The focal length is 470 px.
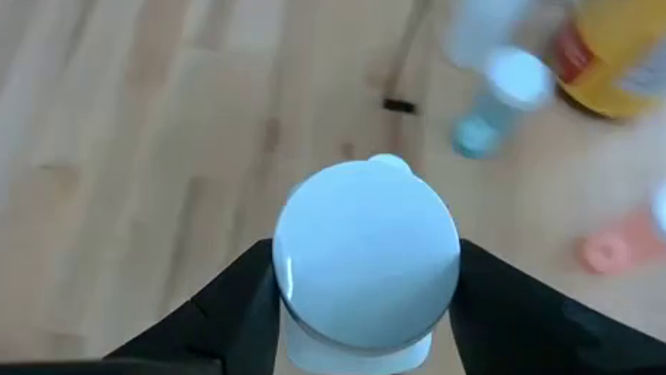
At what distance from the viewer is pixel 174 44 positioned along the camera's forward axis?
17.48 inches

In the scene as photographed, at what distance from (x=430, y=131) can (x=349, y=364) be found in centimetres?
17.8

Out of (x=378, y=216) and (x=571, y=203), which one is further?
(x=571, y=203)

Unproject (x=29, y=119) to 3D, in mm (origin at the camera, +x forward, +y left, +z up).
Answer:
(399, 260, 58)

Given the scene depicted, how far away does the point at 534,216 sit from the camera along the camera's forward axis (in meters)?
0.248

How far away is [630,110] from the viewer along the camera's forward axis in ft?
0.858

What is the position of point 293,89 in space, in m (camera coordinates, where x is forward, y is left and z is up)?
(0.438, 0.037, 0.091)

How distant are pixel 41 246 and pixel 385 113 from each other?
306 millimetres

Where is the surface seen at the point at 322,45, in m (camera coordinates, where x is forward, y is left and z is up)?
(0.461, 0.011, 0.138)

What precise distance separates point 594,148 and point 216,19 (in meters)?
0.355

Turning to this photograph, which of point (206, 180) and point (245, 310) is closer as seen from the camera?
point (245, 310)

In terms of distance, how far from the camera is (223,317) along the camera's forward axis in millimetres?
69

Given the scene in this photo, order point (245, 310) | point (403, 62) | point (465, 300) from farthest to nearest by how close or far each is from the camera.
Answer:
point (403, 62), point (465, 300), point (245, 310)

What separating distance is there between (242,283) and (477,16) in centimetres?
22.5

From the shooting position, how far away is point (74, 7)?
449 mm

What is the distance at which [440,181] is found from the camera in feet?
0.823

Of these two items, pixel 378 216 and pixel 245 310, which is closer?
pixel 245 310

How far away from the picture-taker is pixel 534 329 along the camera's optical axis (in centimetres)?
6.8

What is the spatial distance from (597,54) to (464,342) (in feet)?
0.676

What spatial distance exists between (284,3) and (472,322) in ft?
1.468

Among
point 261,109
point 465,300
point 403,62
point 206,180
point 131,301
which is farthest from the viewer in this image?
point 403,62

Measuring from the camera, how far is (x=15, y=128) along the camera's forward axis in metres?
0.394

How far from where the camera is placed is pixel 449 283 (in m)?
0.095
